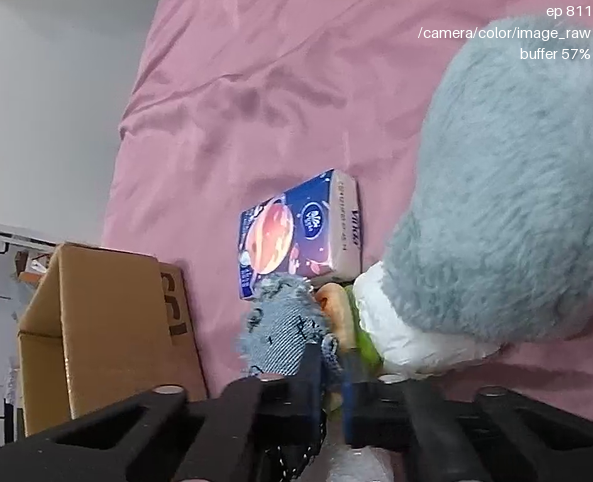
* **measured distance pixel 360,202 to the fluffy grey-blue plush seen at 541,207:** 5.1 inches.
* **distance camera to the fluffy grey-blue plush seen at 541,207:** 3.1 inches.
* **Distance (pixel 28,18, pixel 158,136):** 44.2 inches.
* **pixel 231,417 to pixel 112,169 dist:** 54.4 inches.
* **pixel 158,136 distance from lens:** 15.0 inches.
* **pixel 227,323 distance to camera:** 10.8 inches.
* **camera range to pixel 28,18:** 43.0 inches.
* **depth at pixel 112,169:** 52.2 inches.
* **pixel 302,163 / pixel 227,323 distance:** 4.1 inches.
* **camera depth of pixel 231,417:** 3.2 inches.
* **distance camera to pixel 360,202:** 8.1 inches.
